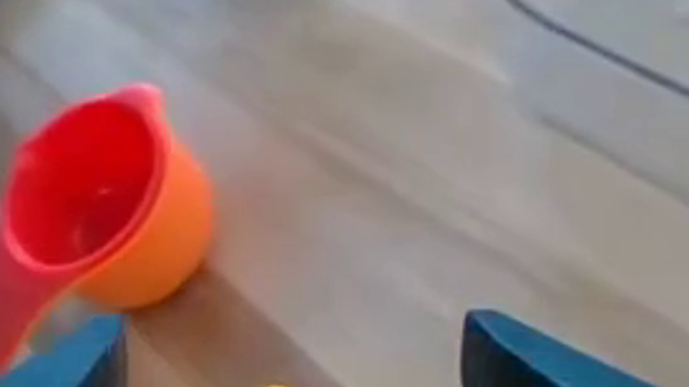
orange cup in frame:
yes
